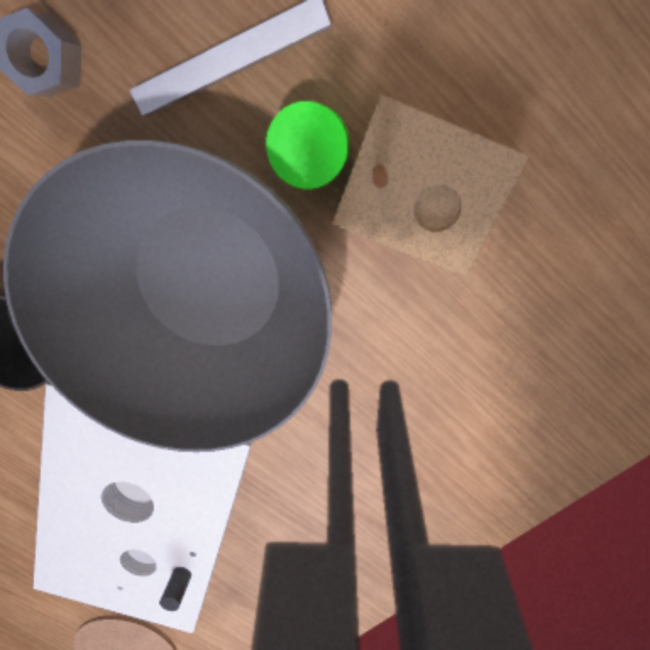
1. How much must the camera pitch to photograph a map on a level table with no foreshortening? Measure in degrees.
Around 24°
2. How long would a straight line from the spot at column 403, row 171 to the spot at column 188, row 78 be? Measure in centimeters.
Around 11 cm
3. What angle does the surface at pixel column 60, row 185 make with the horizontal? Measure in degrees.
Around 80°
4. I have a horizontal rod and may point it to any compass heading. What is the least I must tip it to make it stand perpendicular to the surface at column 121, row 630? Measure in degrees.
Around 90°
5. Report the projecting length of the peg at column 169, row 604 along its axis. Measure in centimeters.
Around 2 cm
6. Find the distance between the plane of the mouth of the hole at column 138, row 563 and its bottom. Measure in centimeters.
Around 1 cm
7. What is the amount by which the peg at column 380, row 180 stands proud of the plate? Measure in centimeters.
Around 4 cm
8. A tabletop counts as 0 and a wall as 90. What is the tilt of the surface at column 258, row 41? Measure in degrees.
Around 0°
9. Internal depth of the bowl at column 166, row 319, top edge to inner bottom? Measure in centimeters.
Around 6 cm
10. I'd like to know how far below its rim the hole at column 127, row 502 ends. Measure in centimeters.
Around 2 cm
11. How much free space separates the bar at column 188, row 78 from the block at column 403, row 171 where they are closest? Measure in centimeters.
Around 4 cm
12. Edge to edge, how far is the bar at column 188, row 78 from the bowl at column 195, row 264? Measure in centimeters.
Around 3 cm
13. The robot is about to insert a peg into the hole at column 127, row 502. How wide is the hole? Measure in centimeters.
Around 4 cm
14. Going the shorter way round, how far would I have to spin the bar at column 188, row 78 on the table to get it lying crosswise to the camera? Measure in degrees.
Around 22°
